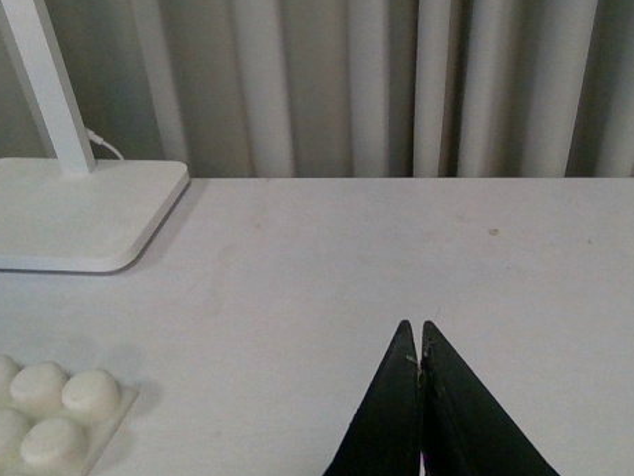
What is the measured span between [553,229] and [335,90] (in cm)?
25.3

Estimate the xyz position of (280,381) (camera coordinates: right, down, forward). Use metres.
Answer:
(-0.021, 0.084, 0.330)

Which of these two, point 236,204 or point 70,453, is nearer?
point 70,453

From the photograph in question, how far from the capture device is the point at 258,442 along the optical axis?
298 millimetres

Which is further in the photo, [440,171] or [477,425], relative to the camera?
[440,171]

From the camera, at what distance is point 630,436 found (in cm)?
28.0

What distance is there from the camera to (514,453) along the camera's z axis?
6.7 centimetres

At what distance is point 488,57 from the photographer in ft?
1.566

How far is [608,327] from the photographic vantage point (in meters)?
0.344

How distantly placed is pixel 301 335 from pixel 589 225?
25.6cm

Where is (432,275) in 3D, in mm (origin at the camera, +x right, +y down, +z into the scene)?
(84, 27, 399)

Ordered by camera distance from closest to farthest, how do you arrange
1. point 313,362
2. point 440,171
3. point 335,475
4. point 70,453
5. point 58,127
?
point 335,475, point 70,453, point 313,362, point 58,127, point 440,171

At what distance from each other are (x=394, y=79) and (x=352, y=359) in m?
0.297

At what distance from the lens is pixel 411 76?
1.724 feet

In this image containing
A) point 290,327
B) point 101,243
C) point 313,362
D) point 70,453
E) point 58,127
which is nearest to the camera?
point 70,453

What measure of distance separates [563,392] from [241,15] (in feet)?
1.335

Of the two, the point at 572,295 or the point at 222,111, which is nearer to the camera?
the point at 572,295

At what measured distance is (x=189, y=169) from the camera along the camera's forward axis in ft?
1.966

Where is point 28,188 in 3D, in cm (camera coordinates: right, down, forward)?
(-25.5, -4.5, 50.3)

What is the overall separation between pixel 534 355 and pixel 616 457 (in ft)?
0.239

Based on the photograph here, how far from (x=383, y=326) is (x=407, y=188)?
0.178 m

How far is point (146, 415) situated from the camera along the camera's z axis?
0.316 meters

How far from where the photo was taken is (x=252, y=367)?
0.341 m
